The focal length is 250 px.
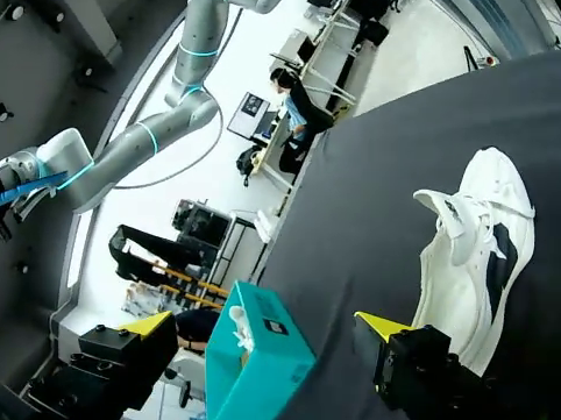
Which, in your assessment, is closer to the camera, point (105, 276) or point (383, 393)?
point (383, 393)

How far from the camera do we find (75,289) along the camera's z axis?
2.665 metres

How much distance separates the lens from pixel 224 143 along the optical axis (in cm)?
313.0

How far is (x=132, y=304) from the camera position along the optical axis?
9.677ft

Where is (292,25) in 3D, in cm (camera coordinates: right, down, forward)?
(25.2, -306.3, 321.7)

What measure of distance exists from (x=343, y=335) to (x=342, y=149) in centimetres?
57.2

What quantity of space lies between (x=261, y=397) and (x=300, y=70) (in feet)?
11.307

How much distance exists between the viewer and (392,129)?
1.772 ft

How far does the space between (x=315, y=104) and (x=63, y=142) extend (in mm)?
3415

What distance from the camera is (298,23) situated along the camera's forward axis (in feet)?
10.620

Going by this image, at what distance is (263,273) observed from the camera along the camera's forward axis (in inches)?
37.93

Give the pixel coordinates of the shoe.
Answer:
[477,254]

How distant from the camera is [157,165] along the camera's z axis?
2.939m

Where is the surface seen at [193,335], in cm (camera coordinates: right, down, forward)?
(-60.8, 88.8, 150.1)

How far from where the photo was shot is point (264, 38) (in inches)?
123.39

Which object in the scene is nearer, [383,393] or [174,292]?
[383,393]

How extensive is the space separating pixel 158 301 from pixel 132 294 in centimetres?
42.9

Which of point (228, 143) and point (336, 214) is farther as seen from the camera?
point (228, 143)
